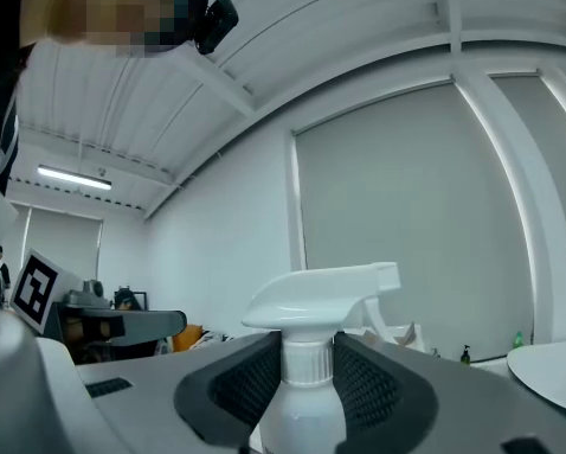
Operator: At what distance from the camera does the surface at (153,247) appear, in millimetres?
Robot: In this image, the depth of the surface at (153,247) is roughly 3115 millimetres.
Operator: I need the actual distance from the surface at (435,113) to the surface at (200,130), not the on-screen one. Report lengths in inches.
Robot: The straight-line distance between the surface at (435,113) and the surface at (200,130) is 95.1 inches.
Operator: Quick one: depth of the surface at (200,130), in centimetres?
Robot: The surface at (200,130) sits 199.5 centimetres from the camera.
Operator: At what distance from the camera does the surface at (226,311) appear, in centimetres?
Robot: The range from the camera to the surface at (226,311) is 154.7 centimetres.
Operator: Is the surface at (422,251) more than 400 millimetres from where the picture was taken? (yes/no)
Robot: Yes
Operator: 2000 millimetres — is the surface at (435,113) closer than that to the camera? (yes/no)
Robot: Yes
